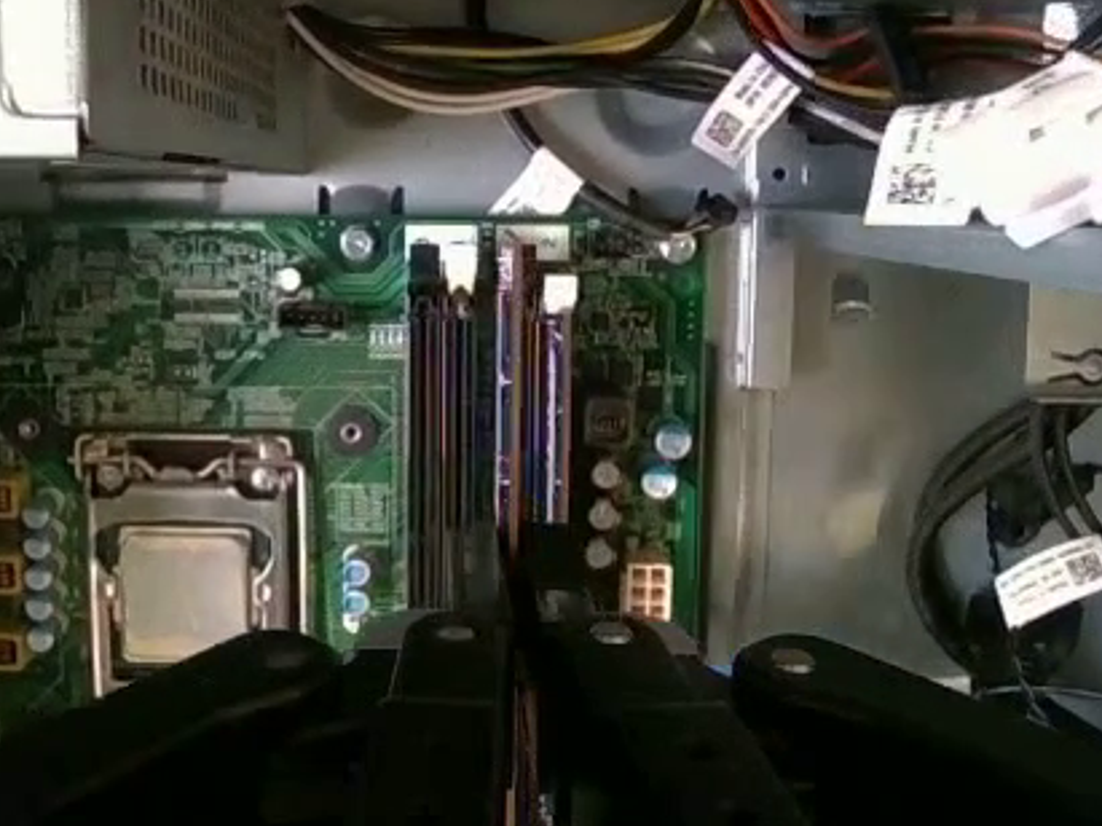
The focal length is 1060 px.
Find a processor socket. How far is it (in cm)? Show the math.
Position in the image: (199, 561)
Edges: (88, 564), (305, 544)
Apparent size = sqrt((305 - 88)^2 + (564 - 544)^2) = 218 px
Real size: about 5.0 cm
Depth = focal length * real size / apparent size = 1060 * 5.0 / 218 = 24.3 cm
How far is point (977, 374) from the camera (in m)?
0.26
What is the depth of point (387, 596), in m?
0.25
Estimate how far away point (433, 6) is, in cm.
24.4
